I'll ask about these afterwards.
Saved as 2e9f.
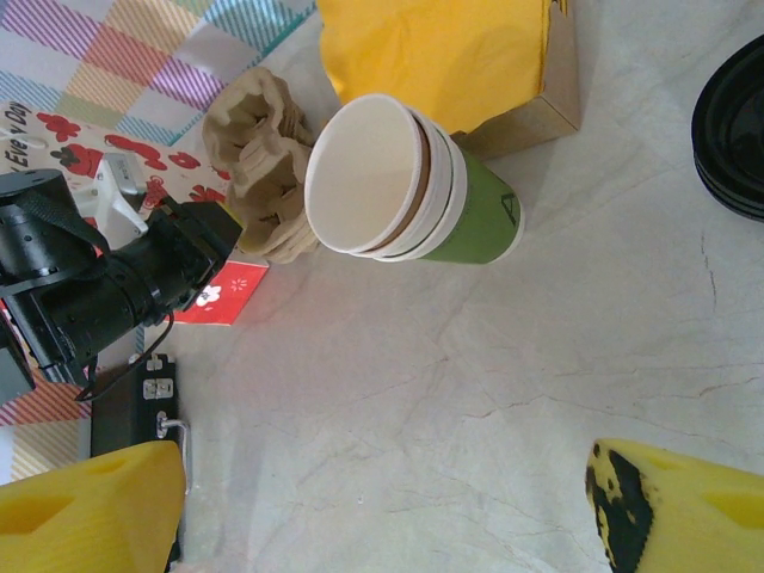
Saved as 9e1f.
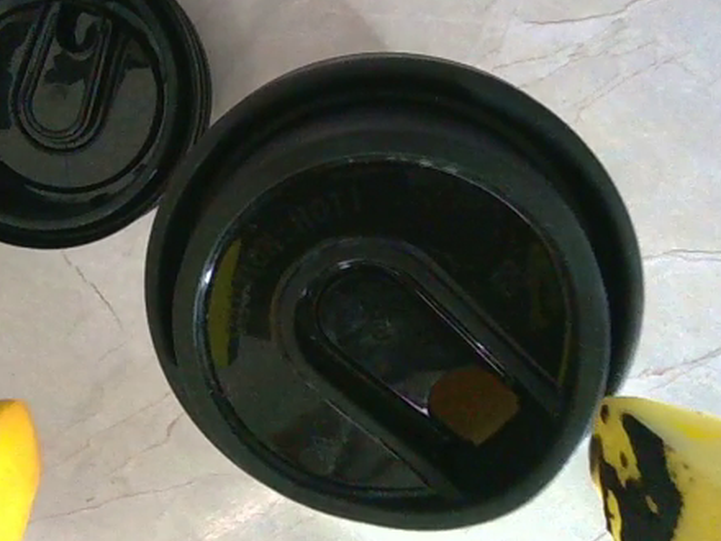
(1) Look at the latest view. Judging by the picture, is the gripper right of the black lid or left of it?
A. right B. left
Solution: A
